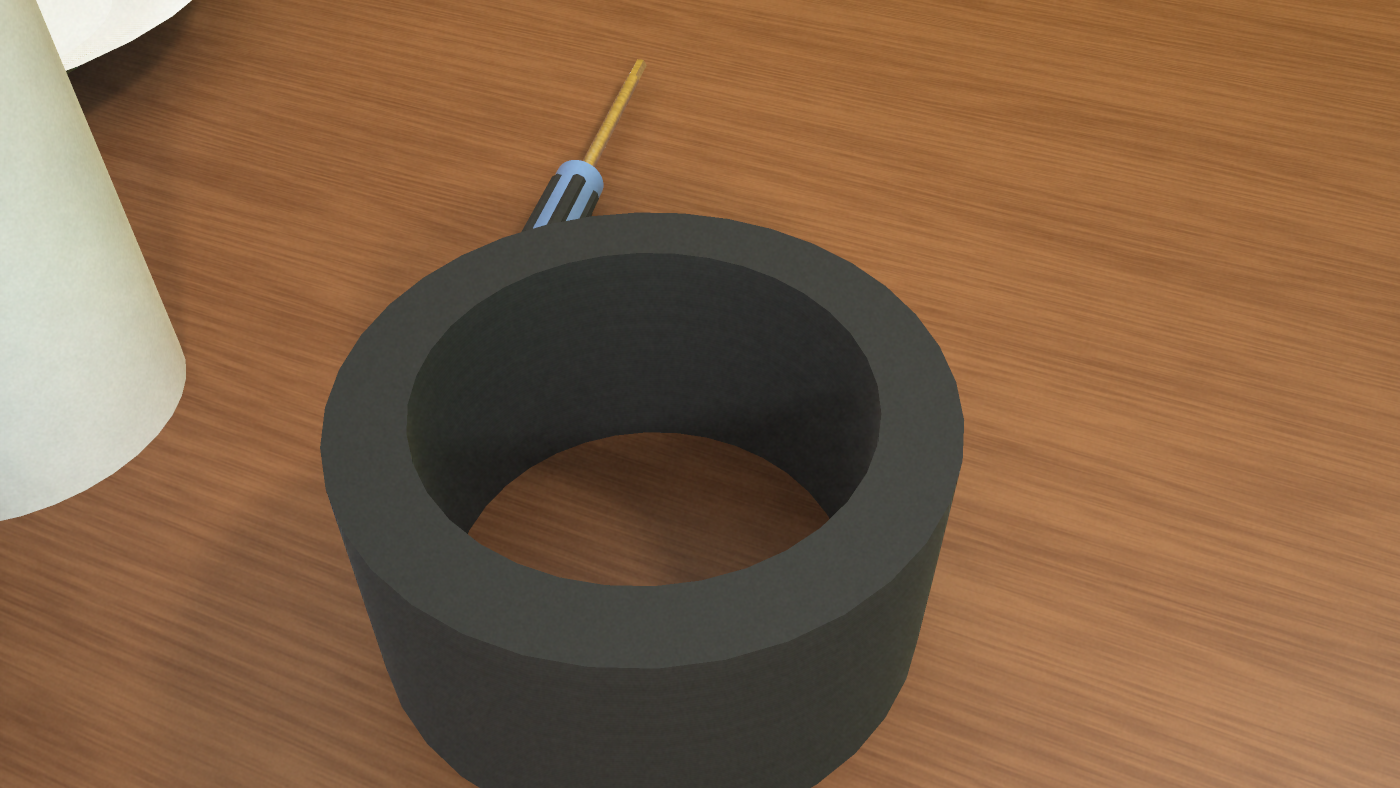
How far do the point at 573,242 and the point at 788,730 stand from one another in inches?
3.84

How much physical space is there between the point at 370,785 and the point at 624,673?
0.065 m

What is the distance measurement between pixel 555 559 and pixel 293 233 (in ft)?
0.432

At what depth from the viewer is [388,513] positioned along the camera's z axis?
16.3cm

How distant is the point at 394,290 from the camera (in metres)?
0.277

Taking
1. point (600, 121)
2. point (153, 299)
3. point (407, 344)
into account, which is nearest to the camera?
point (407, 344)

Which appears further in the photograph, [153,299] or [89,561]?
[153,299]

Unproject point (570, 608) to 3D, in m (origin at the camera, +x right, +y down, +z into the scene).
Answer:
(-0.017, 0.029, 0.152)

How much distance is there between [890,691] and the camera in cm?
18.7

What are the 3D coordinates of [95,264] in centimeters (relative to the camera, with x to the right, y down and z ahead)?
(-11.5, -2.5, 21.4)

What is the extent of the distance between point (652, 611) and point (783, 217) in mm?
170

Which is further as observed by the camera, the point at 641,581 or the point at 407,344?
the point at 641,581

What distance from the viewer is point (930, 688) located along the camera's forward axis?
19.8 cm

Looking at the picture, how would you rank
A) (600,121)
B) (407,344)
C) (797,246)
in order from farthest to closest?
(600,121) → (797,246) → (407,344)

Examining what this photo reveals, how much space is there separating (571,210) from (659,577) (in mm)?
108

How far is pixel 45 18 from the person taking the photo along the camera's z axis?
1.220ft

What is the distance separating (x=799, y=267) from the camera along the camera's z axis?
0.206 meters

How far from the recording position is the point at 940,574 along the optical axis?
0.216 metres

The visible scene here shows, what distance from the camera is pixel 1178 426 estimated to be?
245 mm

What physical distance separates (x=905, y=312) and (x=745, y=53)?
19.6 centimetres

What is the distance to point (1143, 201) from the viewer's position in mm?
307

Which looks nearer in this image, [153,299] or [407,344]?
[407,344]

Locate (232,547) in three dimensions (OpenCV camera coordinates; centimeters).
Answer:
(-9.1, 3.0, 21.9)
